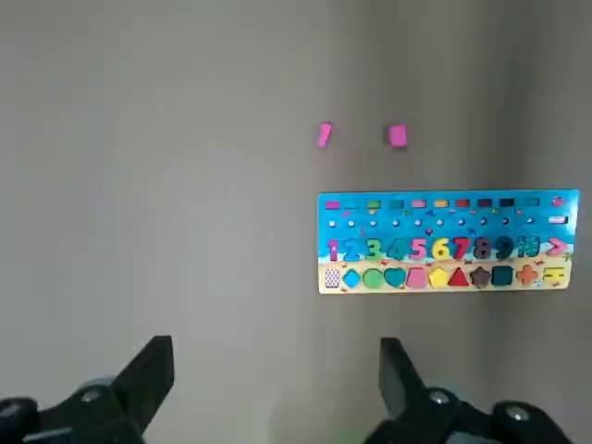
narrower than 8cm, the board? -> no
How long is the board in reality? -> 44.4cm
